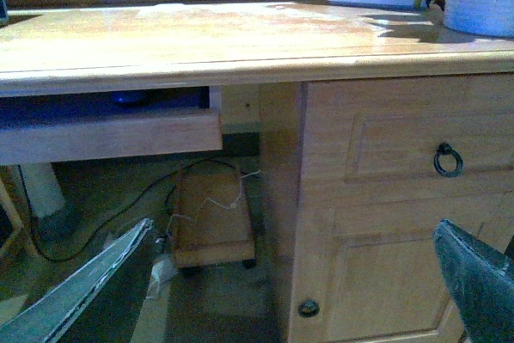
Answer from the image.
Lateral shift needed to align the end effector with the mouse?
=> 16.2cm to the left
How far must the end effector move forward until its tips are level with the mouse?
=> 29.5cm
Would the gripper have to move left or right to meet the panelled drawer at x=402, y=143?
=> right
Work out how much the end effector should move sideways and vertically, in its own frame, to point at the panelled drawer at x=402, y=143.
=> 17.5cm to the right, 14.3cm down
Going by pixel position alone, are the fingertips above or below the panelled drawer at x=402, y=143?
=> below
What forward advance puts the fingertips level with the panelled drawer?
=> 32.7cm
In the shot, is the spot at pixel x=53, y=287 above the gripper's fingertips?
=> no
